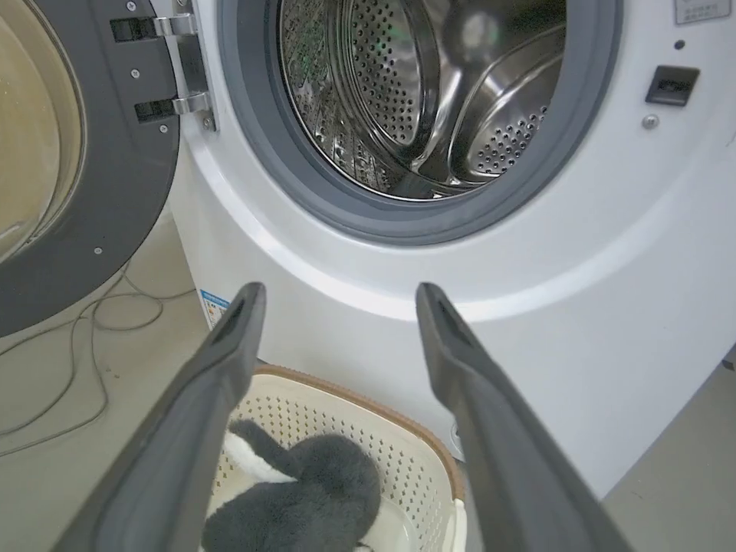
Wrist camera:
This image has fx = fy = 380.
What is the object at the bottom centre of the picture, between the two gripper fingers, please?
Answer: It is a cream-coloured basket with a brown rim, holding a fluffy grey item.
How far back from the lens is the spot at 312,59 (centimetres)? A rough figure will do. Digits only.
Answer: 63
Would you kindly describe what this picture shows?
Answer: A robot gripper is in front of an open white front-loading washing machine, with a cream basket holding a fluffy grey and white item on the floor below.
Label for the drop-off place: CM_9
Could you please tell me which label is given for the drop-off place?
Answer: The drop-off place is labelled CM_9.
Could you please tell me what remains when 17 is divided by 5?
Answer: A remainder of 2
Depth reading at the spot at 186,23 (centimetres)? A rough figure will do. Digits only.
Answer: 35
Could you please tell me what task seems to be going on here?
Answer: Loading or unloading laundry
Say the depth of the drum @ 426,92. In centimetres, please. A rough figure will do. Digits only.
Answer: 65
